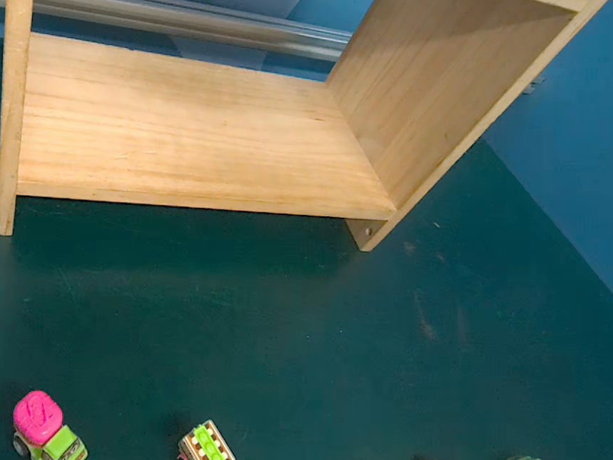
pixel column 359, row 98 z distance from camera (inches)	22.8
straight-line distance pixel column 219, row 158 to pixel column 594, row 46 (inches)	25.4
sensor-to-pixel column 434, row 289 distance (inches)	23.5
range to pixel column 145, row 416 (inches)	13.2
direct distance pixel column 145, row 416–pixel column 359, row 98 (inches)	15.6
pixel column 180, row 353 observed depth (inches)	14.9
